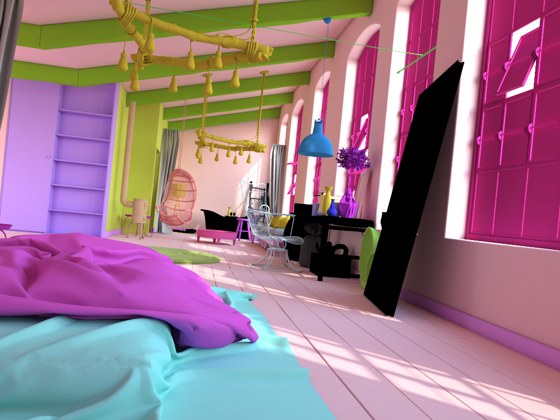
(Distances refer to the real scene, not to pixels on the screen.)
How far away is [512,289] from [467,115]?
176cm

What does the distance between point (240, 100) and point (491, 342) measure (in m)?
10.5

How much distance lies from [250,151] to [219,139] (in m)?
5.00

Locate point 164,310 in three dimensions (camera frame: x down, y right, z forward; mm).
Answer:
(428, -523, 2191)

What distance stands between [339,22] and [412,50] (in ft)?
7.87

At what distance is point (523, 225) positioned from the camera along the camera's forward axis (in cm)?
370

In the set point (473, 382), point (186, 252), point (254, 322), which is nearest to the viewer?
point (473, 382)

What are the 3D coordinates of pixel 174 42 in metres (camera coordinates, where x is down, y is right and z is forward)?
(-2.78, -1.70, 7.82)

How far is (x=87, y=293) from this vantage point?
6.84 ft

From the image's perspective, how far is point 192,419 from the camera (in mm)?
1724

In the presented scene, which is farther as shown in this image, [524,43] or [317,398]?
[524,43]

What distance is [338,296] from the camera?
491 cm

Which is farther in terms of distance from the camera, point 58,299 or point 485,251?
point 485,251

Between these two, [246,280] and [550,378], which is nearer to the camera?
[550,378]

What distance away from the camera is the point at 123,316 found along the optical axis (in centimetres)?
213

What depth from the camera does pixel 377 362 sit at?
2.69 meters

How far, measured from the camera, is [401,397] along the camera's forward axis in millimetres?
2156

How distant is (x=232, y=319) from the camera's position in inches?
96.6

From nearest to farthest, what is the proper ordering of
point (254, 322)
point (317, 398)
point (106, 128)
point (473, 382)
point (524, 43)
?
point (317, 398) → point (473, 382) → point (254, 322) → point (524, 43) → point (106, 128)

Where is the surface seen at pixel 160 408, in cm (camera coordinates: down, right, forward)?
(67, -41, 168)

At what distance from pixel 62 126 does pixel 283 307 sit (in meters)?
7.14

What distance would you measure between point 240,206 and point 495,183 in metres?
11.4

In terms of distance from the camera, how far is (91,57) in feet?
25.8
